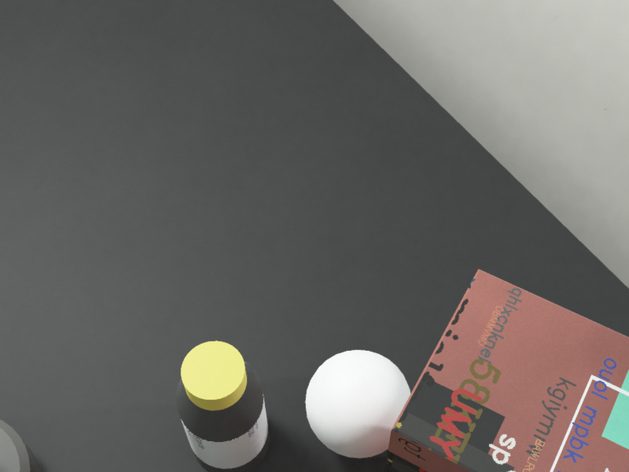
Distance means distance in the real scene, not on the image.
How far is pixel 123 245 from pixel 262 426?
17.0 centimetres

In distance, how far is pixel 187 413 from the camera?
0.431 meters

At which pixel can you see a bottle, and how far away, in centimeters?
(222, 408), 42.1 centimeters

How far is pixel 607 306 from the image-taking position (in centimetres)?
53.9

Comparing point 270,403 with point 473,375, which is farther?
point 270,403

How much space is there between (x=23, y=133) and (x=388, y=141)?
253 millimetres

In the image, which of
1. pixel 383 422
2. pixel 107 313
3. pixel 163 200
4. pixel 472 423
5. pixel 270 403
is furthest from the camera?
pixel 163 200

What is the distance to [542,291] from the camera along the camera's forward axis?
1.789 ft

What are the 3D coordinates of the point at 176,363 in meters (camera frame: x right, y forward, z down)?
(-0.081, 0.522, 0.075)

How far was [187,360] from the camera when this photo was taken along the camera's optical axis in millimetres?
422

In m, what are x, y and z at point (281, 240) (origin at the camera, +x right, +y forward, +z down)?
(-0.021, 0.568, 0.003)

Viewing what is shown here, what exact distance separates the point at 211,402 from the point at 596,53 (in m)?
0.509

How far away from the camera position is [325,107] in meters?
0.629

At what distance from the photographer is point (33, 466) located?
46.5 centimetres

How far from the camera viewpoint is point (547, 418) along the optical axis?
0.956 feet

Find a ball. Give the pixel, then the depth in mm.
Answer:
[356, 403], 449 mm

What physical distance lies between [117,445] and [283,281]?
0.138m

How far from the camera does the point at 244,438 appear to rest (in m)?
0.445
